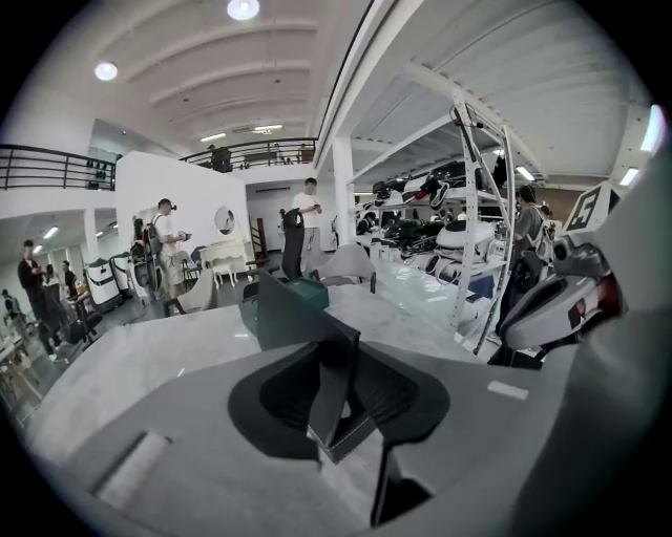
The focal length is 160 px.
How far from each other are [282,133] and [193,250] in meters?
6.890

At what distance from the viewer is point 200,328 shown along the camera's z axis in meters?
0.415

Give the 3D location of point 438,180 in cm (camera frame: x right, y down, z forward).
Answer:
(60.8, -49.2, 78.3)

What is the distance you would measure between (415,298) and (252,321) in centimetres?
132.1

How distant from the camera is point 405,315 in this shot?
0.438 metres

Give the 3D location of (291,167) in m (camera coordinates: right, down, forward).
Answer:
(-1.345, -2.954, 4.332)

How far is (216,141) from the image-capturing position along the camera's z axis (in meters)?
5.377

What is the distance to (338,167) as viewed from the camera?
2.371m

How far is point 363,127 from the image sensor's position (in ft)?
7.529

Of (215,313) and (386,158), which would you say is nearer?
(215,313)

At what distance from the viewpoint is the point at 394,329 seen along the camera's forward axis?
1.253ft

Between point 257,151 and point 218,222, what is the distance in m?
3.133

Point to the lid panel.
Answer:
(298, 314)

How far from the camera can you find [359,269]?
128.8 cm

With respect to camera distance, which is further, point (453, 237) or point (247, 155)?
point (247, 155)

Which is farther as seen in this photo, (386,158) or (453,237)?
(386,158)

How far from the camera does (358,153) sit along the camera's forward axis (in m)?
3.119

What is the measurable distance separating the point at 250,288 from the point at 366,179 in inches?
82.31
